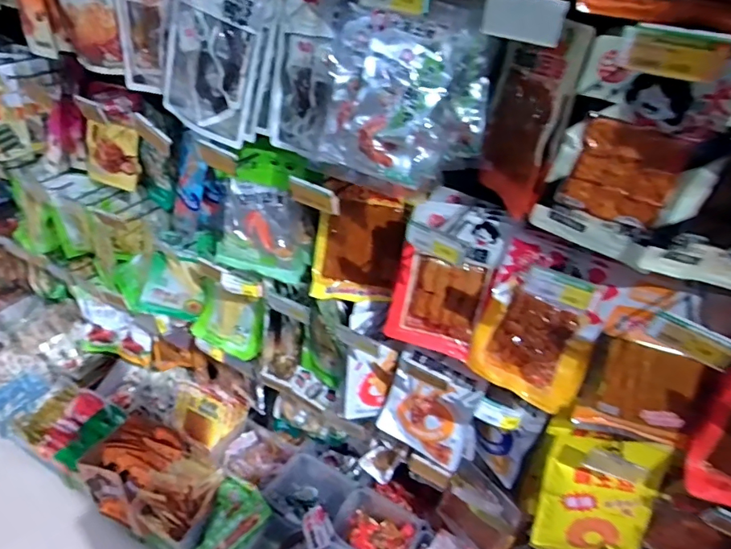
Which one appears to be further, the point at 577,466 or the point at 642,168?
the point at 577,466

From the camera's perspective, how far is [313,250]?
3.329 feet

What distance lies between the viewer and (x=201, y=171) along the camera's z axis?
0.96m

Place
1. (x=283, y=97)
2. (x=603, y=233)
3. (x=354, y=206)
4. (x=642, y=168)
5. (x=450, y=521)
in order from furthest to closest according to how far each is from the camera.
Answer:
(x=450, y=521) > (x=354, y=206) > (x=283, y=97) > (x=603, y=233) > (x=642, y=168)

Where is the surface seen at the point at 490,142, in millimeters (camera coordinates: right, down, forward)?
(194, -206, 751)

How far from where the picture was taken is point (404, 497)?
1379 mm

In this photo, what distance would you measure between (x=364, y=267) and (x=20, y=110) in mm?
958

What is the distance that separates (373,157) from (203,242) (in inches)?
23.35

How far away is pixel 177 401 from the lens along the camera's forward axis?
1.47 m

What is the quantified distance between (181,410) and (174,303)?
0.45 metres

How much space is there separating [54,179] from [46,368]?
695 mm

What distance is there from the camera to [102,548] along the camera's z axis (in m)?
1.43

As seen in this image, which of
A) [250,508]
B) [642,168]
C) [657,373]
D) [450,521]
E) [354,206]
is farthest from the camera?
[250,508]

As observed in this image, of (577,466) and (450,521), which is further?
(450,521)

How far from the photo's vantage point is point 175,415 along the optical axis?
148.2cm

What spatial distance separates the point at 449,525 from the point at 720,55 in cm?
109.1

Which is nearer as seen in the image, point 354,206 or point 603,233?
point 603,233

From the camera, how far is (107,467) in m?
1.37

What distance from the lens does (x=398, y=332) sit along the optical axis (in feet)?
2.92

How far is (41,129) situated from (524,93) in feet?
3.97

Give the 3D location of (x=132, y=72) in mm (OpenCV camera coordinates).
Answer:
(-460, -399, 963)

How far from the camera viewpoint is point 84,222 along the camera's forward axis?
4.317 feet

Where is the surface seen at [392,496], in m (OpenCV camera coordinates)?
(0.076, 0.634, 1.386)
